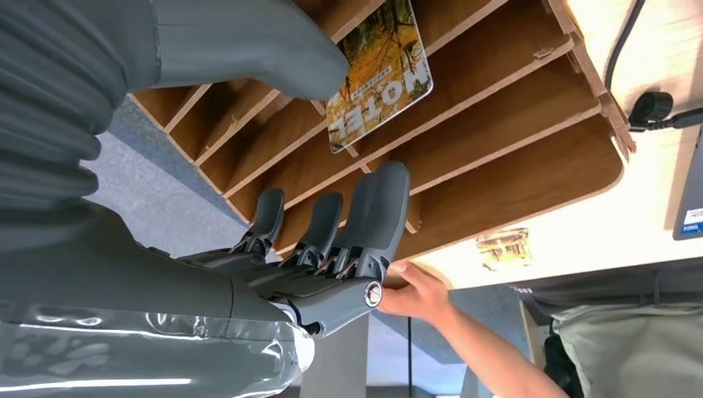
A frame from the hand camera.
Is point 603,186 nearer than 30 cm to the camera or not? (Y/N)
=> Y
depth from camera for point 603,162
=> 15.4 cm
Q: distance between point 603,186 and point 603,162?
=> 1.1 cm
